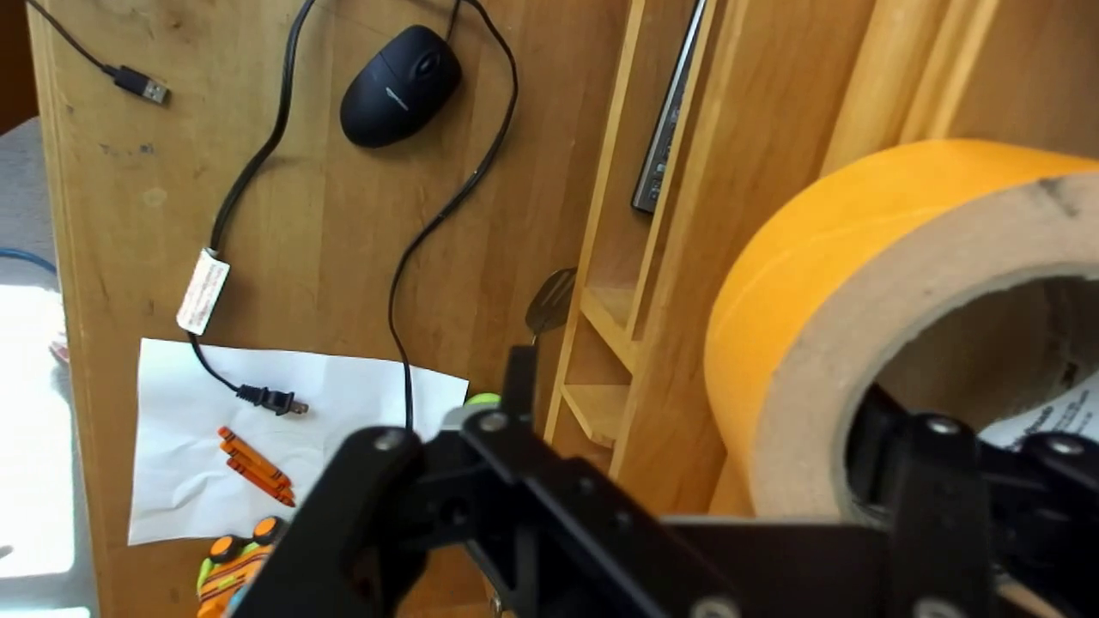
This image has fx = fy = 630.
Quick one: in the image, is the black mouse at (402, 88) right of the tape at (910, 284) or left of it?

Left

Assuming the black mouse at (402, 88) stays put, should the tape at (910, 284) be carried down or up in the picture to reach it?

Up

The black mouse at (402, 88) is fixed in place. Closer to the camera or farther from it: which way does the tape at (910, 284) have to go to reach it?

Farther

